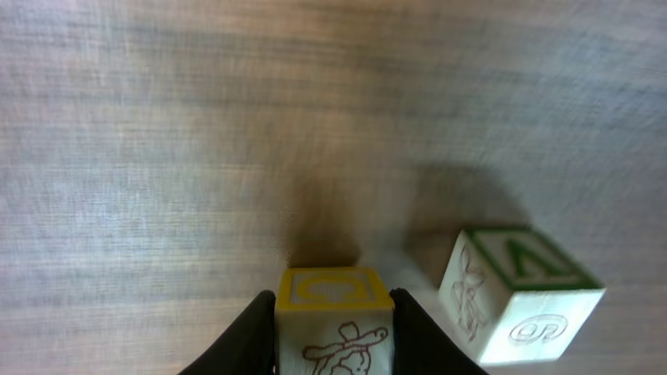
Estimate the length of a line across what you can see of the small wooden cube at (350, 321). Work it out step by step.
Actual size ≈ 2.8 cm
Endpoints: (276, 321), (392, 321)
Size in the image = 392 − 276 = 116 px
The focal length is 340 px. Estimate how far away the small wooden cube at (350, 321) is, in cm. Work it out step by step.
Distance from the camera = focal length × actual size ÷ size in the image = 340 × 2.8 ÷ 116 = 8.2 cm
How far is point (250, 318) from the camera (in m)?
0.075
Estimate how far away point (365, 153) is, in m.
0.094
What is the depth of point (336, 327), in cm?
8.1
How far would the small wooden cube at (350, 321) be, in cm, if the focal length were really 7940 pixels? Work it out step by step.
Distance from the camera = focal length × actual size ÷ size in the image = 7940 × 2.8 ÷ 116 = 191.7 cm
